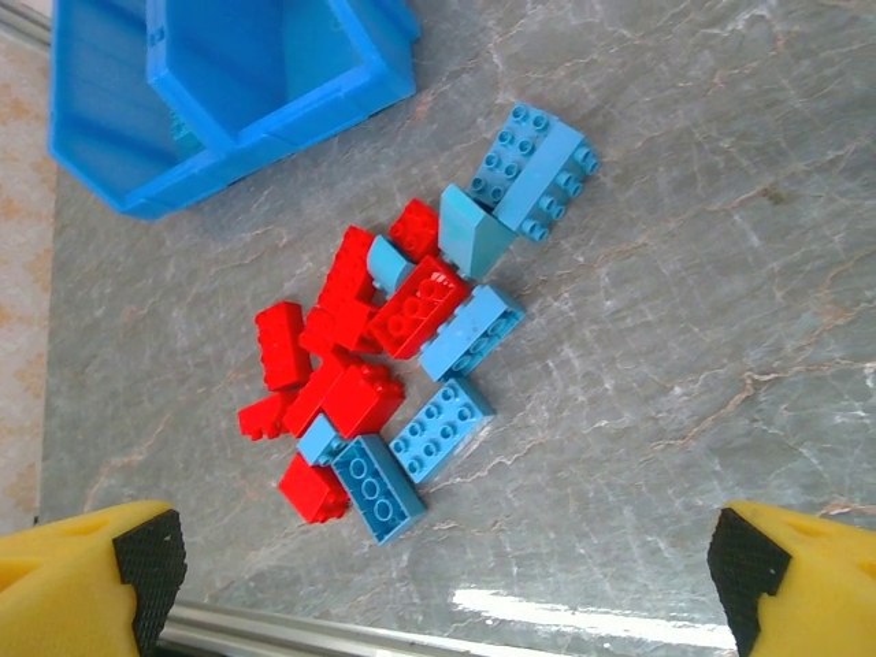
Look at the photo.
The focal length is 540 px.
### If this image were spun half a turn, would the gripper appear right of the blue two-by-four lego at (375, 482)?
no

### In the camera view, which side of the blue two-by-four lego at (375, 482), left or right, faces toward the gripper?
right

